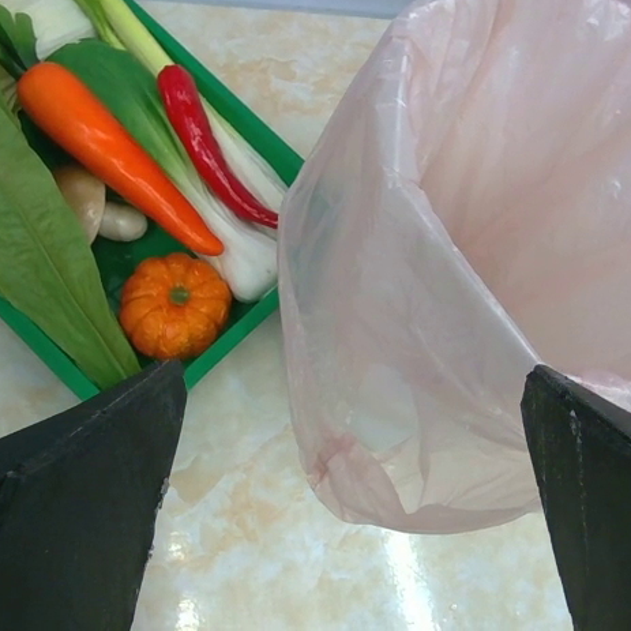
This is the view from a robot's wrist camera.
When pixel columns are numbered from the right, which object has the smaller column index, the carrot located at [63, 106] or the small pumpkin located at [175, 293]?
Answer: the small pumpkin
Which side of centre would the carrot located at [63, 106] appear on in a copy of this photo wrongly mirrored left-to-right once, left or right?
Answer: right
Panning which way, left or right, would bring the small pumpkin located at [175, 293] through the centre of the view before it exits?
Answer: left
